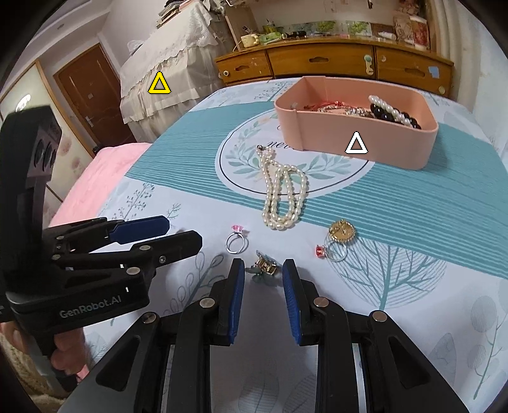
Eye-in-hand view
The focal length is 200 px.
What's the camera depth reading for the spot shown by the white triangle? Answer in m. 0.160
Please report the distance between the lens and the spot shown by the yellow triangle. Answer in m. 1.015
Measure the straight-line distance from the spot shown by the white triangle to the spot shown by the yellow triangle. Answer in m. 1.508
